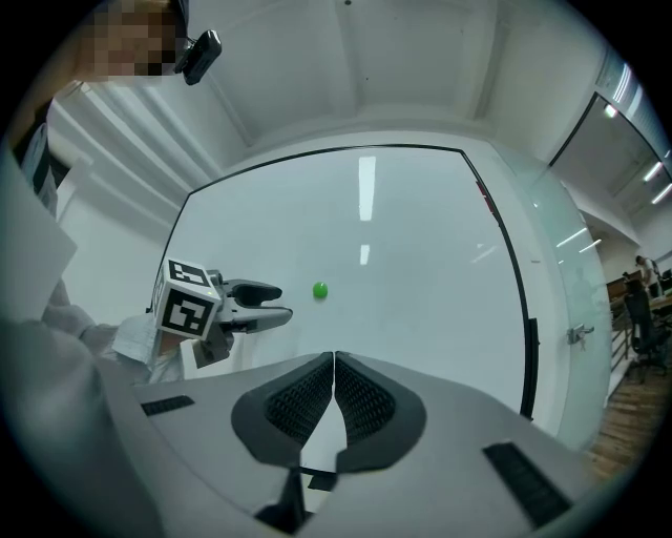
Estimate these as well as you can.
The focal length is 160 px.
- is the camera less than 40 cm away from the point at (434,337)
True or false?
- True
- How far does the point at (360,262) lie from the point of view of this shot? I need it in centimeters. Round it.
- 33 cm
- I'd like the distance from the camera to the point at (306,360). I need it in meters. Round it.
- 0.10 m
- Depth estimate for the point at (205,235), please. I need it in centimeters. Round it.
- 45 cm
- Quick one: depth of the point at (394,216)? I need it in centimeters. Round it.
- 35 cm
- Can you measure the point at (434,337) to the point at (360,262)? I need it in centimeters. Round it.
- 21 cm
